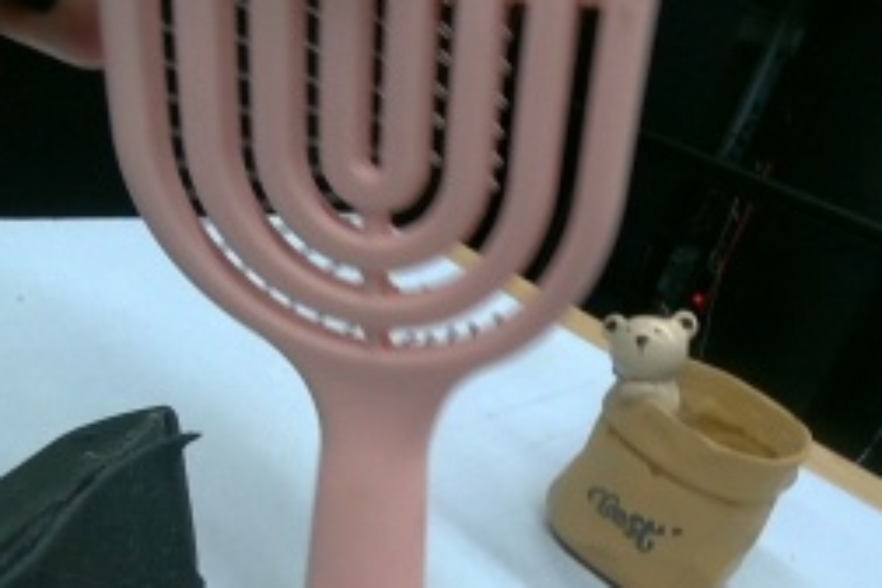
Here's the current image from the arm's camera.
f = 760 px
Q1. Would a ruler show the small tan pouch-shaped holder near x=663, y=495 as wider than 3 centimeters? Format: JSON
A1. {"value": true}

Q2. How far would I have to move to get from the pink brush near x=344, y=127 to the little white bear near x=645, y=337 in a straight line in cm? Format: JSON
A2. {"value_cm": 18.0}

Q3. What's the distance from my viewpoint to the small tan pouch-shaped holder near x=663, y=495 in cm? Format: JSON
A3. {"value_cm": 27.4}

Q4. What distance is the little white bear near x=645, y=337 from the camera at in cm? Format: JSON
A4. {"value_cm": 26.8}

